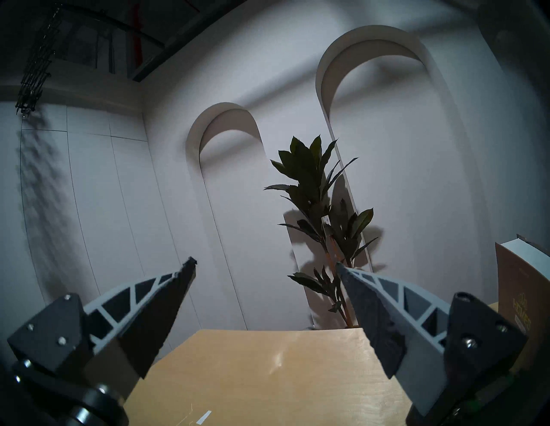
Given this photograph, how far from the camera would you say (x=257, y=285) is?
6.351 ft

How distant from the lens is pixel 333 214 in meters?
1.338

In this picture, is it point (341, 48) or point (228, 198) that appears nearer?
point (341, 48)

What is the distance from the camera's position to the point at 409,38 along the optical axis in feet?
3.609

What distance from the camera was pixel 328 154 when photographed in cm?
119.0

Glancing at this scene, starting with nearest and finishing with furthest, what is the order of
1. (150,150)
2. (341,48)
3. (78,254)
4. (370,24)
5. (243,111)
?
(370,24) → (78,254) → (341,48) → (243,111) → (150,150)

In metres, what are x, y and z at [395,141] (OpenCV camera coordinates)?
(0.873, -0.486, 1.364)

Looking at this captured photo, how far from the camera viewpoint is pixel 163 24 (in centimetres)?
297.4

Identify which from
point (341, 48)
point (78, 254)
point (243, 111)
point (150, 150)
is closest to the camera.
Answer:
point (78, 254)

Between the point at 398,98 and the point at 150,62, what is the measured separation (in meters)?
2.416

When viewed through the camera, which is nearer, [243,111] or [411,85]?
[411,85]

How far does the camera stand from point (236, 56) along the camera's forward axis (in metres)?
1.589

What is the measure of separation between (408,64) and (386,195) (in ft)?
3.142

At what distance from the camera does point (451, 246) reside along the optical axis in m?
1.265

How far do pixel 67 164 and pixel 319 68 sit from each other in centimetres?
198.8

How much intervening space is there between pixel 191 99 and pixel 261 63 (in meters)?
0.725

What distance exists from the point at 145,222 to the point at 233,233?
0.811 metres

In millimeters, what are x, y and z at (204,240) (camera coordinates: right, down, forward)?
(-600, 263, 1900)

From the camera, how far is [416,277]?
1.387 metres

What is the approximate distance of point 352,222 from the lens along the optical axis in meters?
1.323

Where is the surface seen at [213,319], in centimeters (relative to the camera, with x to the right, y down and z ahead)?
(-55.7, 106.3, 197.3)

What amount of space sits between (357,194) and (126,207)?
6.211ft
